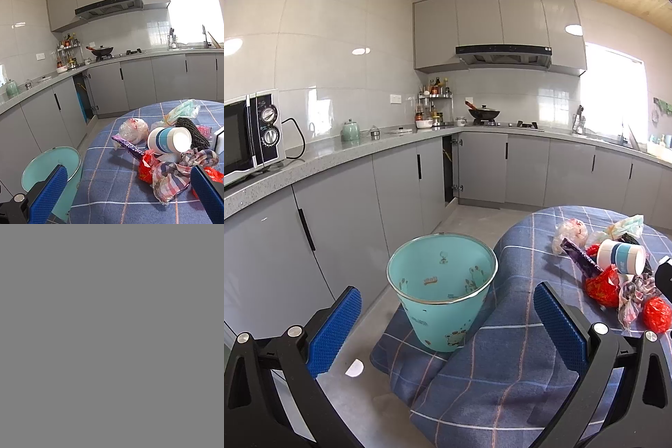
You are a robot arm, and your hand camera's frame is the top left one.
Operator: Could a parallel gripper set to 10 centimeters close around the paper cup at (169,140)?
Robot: Yes.
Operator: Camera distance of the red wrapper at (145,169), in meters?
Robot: 0.280 meters.
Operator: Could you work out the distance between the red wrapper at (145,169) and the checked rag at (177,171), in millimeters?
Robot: 64 millimeters.
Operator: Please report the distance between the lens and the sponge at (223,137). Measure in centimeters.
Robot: 30.2 centimeters.
